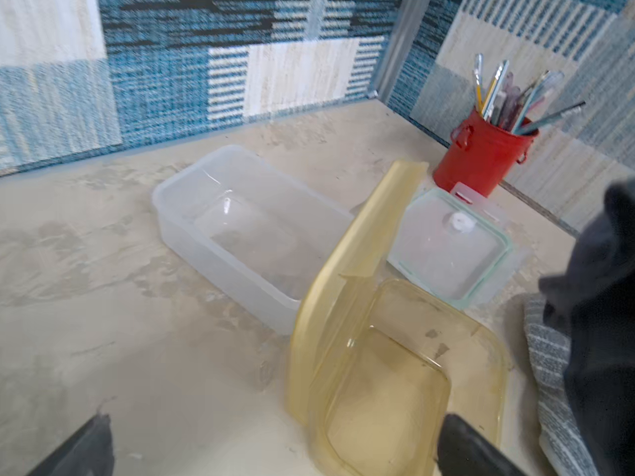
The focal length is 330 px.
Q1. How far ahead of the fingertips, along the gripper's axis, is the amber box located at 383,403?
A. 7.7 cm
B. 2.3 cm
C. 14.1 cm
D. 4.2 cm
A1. C

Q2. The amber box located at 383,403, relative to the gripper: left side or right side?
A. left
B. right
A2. B

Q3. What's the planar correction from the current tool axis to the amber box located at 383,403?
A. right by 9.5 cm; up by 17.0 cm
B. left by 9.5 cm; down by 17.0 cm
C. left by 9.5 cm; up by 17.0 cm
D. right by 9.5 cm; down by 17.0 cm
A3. D

